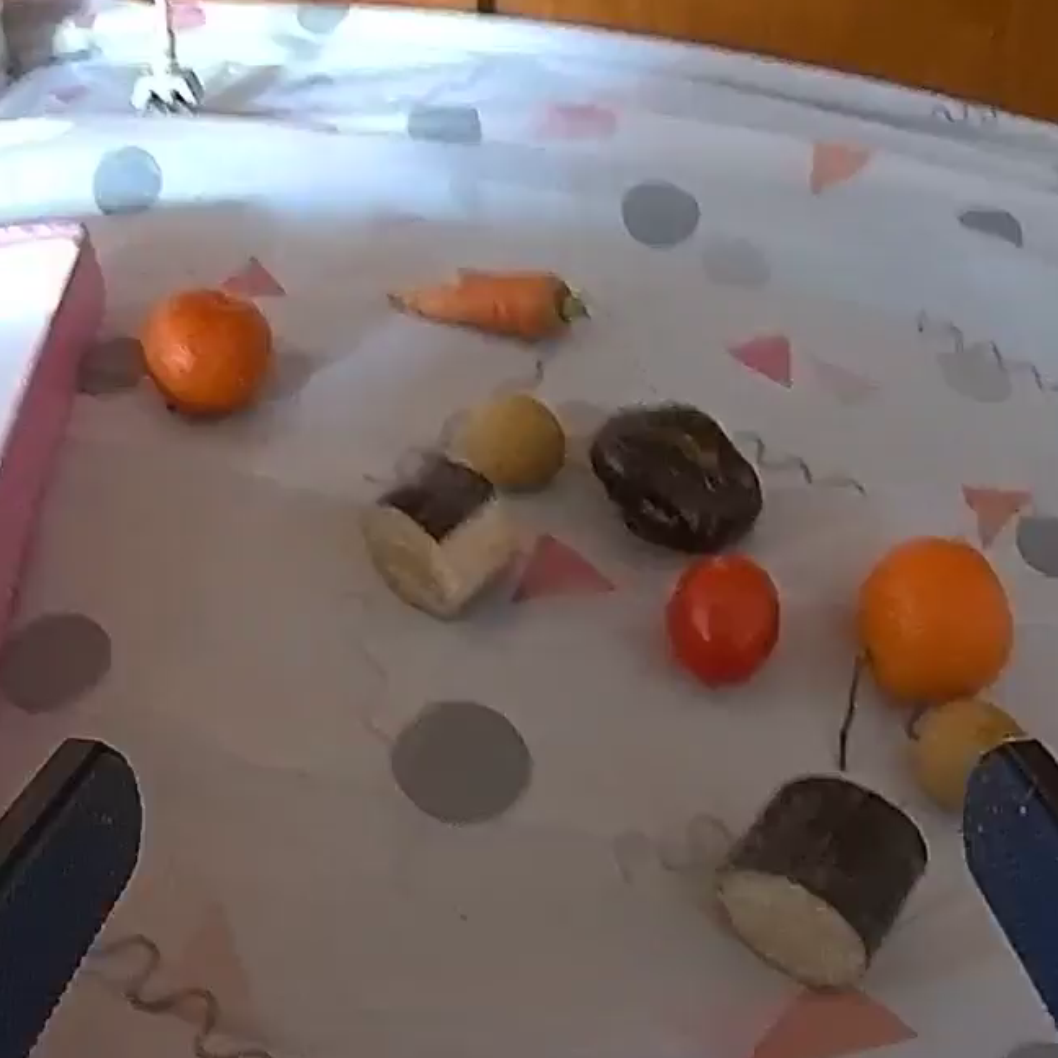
How wide is the tomato at (720, 616) from the gripper's point of view?
approx. 2.6 cm
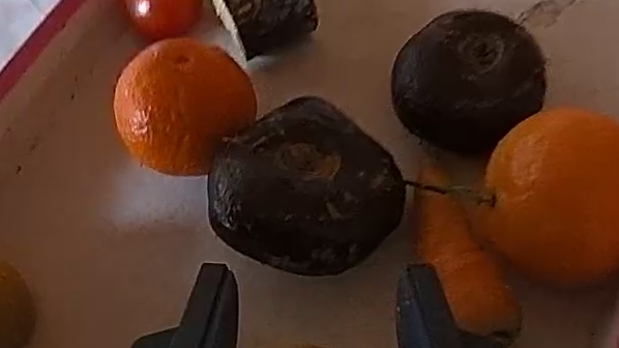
How wide is the large dark fruit at (303, 191) from the gripper's point of view?
approx. 4.3 cm
